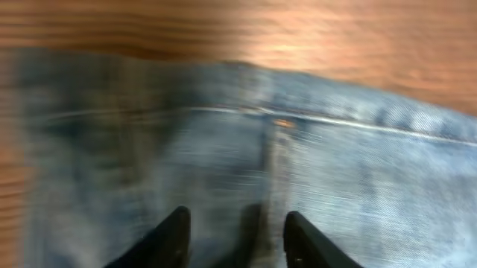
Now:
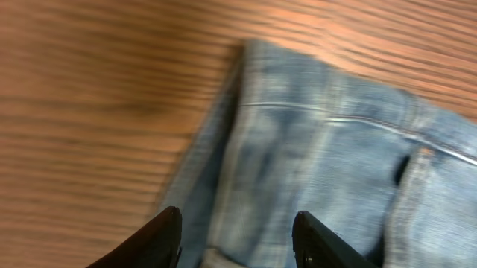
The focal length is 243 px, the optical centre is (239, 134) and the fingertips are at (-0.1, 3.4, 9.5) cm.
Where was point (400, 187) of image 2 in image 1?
[266, 169]
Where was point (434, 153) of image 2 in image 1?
[294, 124]
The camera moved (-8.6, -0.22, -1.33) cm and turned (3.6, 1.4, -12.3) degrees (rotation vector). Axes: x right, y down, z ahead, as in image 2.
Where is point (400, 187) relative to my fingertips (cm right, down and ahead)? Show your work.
Same point in image 1: (266, 169)
Lens distortion: small
Corrected for the turn = (266, 169) rotated by (-3.6, -1.4, 12.3) degrees = (251, 189)
Parallax in x = 251 - 400 = -149 px
Pixels from centre = 251 - 239 = 12 px
Depth = (focal length * move right - pixels from centre * move ahead) / parallax = (243 * (-8.6) - 12 * (-1.33)) / (-149) = (-2089.8 - (-15.96)) / (-149) = -2073.84 / (-149) = 13.9 cm
Right of the camera ~ 9.4 cm
Down from the camera ~ 3.0 cm
From the fingertips = (right, down, depth) - fingertips = (9.4, 3.0, 13.9) - (-0.1, 3.4, 9.5) = (9.5, -0.4, 4.4) cm
Between the fingers? no
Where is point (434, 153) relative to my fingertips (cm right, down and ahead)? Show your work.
Same point in image 1: (294, 124)
Lens distortion: small
Corrected for the turn = (294, 124) rotated by (-3.6, -1.4, 12.3) degrees = (287, 150)
Parallax in x = 287 - 434 = -147 px
Pixels from centre = 287 - 239 = 48 px
Depth = (focal length * move right - pixels from centre * move ahead) / parallax = (243 * (-8.6) - 48 * (-1.33)) / (-147) = (-2089.8 - (-63.84)) / (-147) = -2025.96 / (-147) = 13.8 cm
Right of the camera ~ 11.3 cm
Down from the camera ~ 1.1 cm
From the fingertips = (right, down, depth) - fingertips = (11.3, 1.1, 13.8) - (-0.1, 3.4, 9.5) = (11.4, -2.3, 4.3) cm
Between the fingers? no
